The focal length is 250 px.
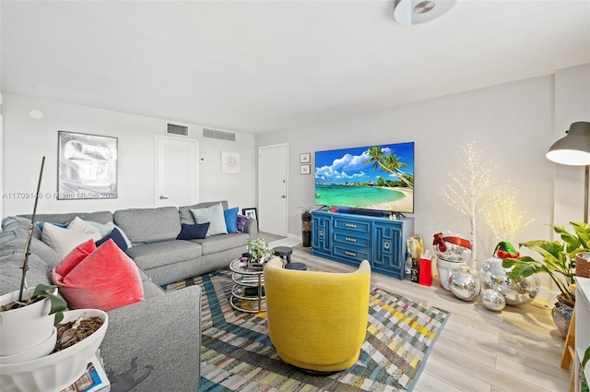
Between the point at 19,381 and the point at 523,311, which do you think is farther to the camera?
the point at 523,311

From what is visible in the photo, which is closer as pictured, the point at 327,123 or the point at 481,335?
the point at 481,335

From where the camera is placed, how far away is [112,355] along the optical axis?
101cm

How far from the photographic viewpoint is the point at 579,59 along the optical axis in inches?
89.5

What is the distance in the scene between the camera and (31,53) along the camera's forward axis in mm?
2182

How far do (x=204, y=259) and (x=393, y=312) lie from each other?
2.29 metres

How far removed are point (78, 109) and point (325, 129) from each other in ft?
12.7

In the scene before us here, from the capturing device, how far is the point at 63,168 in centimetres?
355

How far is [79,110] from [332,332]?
14.9ft

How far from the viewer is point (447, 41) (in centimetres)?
202

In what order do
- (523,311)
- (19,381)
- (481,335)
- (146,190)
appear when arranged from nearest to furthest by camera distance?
1. (19,381)
2. (481,335)
3. (523,311)
4. (146,190)

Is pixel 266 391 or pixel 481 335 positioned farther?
pixel 481 335

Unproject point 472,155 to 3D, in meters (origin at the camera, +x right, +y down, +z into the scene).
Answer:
(2.20, -0.50, 3.08)

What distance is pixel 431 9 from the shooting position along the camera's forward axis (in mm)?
1617

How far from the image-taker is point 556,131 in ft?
8.22

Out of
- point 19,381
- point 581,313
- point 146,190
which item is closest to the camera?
point 19,381

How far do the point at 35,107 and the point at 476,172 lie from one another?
5.79 m

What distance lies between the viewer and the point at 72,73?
8.46ft

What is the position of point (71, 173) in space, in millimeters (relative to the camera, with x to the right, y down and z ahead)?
(-3257, -322, 3617)

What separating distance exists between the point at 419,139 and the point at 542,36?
1.60 metres

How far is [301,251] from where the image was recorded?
4402 mm

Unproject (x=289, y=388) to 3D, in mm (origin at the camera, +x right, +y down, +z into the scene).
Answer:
(-36, 1172, 1510)

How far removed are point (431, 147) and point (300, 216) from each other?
2630mm
